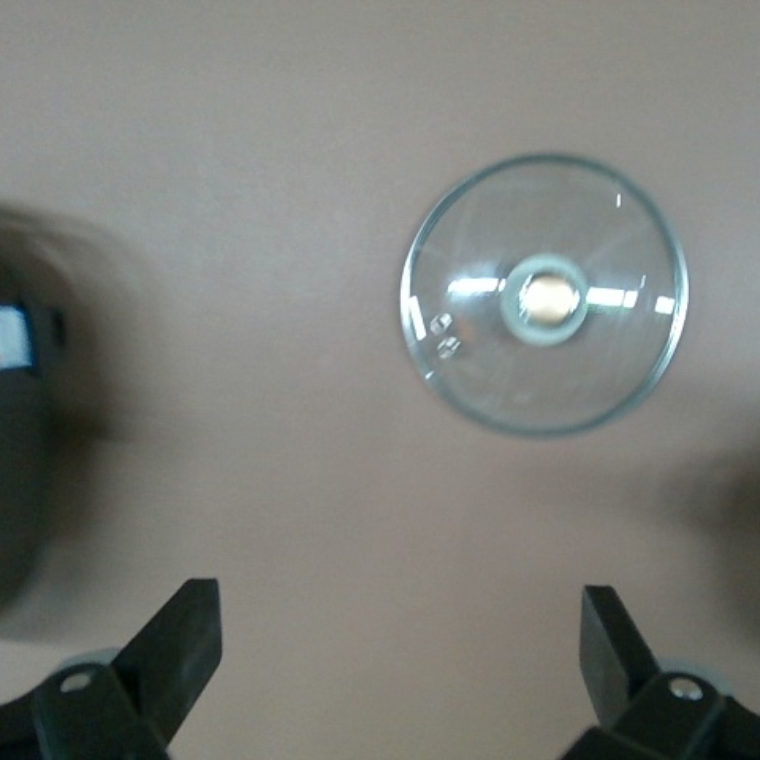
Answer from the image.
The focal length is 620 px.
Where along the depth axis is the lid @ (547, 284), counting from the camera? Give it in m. 0.523
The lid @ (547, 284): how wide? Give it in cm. 24.4
